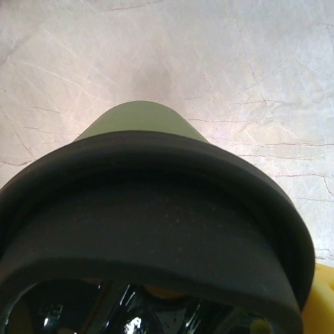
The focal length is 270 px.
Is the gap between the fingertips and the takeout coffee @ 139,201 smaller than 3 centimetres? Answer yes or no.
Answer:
no
